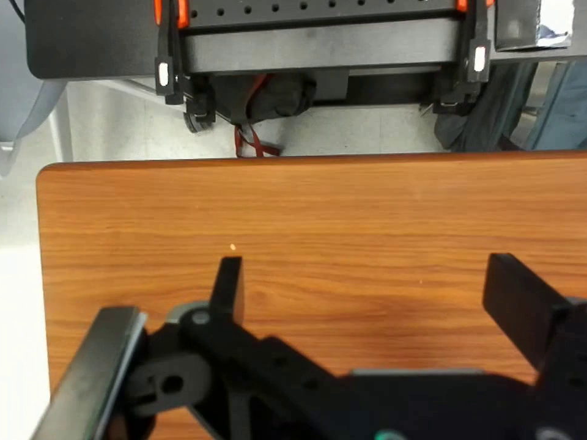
Checking: how far is the surface at (4, 249) from my camera right now? Answer in a sentence.
Its depth is about 1292 mm.
Depth to the surface at (504, 71), please. Tell me briefly.
Approximately 720 mm.
How far would I have to move to get from the surface at (503, 178) to the surface at (30, 308) in a straight line? Tell me briefly.
Around 1350 mm, point to point.
I'd like the distance from the camera to the surface at (548, 277). Tell me briefly.
Roughly 380 mm.
Is it more than 300 mm from the camera to the surface at (503, 178)?
yes
